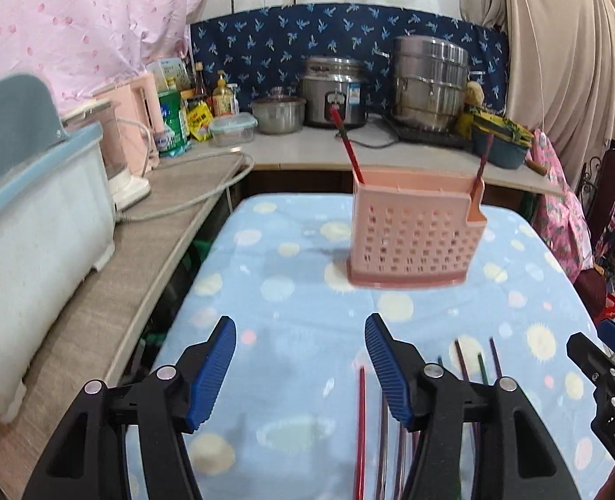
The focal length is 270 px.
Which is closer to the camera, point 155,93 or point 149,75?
point 149,75

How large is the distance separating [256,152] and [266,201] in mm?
229

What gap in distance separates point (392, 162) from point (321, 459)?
0.642 m

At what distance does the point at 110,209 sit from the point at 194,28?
109.1cm

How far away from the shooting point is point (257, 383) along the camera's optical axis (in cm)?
25.7

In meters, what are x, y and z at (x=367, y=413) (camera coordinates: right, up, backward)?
(0.061, -0.162, -0.228)

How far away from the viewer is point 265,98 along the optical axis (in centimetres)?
79.0

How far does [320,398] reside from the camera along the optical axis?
0.244 meters

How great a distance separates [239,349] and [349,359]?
0.412 ft

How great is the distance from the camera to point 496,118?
2.353 feet

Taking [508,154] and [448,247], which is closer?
[448,247]

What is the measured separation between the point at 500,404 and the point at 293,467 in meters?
0.215

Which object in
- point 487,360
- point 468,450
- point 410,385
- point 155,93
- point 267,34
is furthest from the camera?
point 267,34

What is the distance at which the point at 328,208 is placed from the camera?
52.4 centimetres

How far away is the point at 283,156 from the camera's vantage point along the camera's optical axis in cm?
66.1

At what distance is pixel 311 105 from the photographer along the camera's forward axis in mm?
829

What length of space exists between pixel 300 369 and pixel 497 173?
2.572ft

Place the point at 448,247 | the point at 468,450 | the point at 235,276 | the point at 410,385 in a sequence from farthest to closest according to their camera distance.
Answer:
the point at 235,276
the point at 448,247
the point at 468,450
the point at 410,385

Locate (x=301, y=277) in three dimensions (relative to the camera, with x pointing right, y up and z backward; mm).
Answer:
(-9, -39, -380)

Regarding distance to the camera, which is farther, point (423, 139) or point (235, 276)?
point (423, 139)

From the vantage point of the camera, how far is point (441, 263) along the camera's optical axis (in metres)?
0.333

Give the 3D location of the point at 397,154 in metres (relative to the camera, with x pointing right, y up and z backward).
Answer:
(0.253, 0.266, -0.689)

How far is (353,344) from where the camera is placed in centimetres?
29.3
